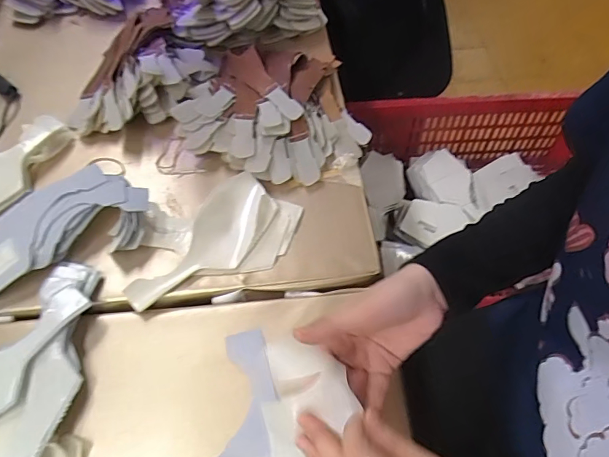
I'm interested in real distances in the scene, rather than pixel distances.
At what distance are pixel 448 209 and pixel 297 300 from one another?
0.490 metres

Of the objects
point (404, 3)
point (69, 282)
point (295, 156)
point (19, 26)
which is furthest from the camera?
point (404, 3)

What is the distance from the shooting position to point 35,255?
438 millimetres

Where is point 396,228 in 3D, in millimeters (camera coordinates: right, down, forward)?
(165, 0, 796)

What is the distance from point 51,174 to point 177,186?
157mm

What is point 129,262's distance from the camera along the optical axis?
463 millimetres

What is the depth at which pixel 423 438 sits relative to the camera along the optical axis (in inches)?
18.06

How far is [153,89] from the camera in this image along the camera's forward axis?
54.5 cm

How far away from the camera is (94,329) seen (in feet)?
1.420

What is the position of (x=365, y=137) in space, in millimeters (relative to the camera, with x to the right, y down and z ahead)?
(75, -111, 545)

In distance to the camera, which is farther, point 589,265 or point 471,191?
point 471,191

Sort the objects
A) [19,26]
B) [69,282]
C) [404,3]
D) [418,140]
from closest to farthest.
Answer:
[69,282]
[19,26]
[404,3]
[418,140]

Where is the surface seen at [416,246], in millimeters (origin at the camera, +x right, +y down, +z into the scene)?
(192, 30, 761)

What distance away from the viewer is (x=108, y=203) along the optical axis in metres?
0.451

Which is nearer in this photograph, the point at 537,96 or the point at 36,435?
the point at 36,435

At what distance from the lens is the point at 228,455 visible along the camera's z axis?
0.368 meters

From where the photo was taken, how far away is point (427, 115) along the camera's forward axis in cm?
85.4

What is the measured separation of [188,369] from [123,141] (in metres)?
0.302

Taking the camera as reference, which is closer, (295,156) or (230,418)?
(230,418)

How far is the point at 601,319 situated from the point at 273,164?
339 mm

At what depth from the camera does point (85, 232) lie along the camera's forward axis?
0.463 metres

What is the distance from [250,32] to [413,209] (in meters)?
0.412

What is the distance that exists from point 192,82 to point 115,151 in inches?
5.53
